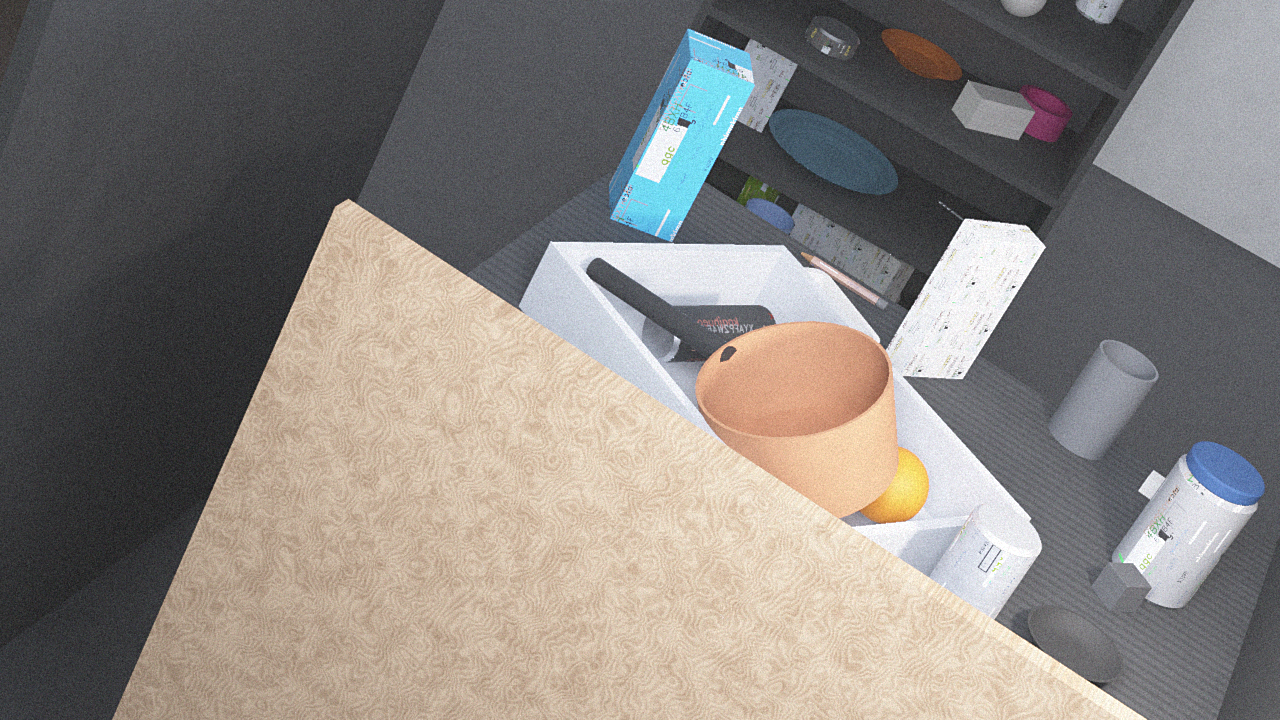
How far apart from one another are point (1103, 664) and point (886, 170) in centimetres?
197.2

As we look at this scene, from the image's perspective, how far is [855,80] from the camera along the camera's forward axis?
145.56 inches

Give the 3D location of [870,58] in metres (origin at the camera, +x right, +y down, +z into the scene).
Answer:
(0.377, -0.494, 3.803)

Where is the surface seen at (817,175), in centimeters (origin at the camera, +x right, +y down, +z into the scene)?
(29.2, -30.4, 382.5)

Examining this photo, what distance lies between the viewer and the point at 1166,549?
2177mm

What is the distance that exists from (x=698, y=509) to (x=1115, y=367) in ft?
2.554

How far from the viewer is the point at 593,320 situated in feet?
6.789

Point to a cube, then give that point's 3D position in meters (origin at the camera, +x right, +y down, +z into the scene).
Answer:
[1151,484], at (0.523, 0.127, 2.376)

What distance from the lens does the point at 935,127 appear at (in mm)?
3684

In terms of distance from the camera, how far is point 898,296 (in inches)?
159.78

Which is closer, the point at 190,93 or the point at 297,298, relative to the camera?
the point at 297,298

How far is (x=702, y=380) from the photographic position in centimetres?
201.8

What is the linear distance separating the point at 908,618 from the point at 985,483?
1.513 ft

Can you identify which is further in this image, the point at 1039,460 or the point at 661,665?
the point at 1039,460

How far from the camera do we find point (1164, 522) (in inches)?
85.62

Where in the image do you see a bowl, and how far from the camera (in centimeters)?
(1075, 643), 208.7 centimeters

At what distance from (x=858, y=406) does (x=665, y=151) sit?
0.387m

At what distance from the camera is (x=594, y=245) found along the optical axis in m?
2.142

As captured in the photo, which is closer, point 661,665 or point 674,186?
point 661,665
